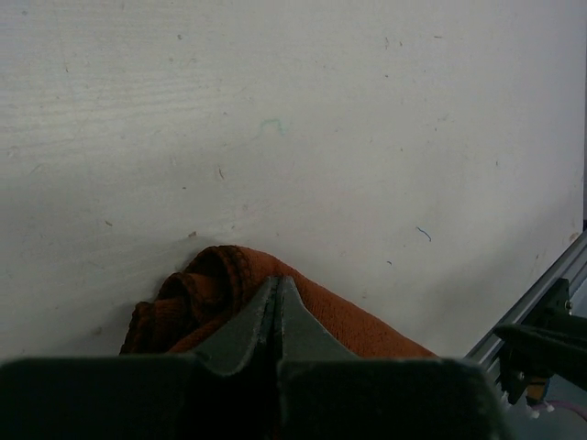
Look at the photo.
From where this photo was taken, how far away is the spot at pixel (266, 268) (centimeters)?
about 14.6 centimetres
Estimate the depth separation of the spot at pixel (447, 45) relative to the spot at pixel (0, 206). Answer in centimeters.
about 15.7 centimetres
farther from camera: the spot at pixel (121, 87) than the spot at pixel (496, 200)? Write 1 for yes and 0 for no.
0
What distance separates the spot at pixel (50, 146) from the camera (centimeters)?
about 11.9 centimetres
Along the viewing direction, how far away is the spot at pixel (208, 296) (centimeters)?
about 13.4 centimetres
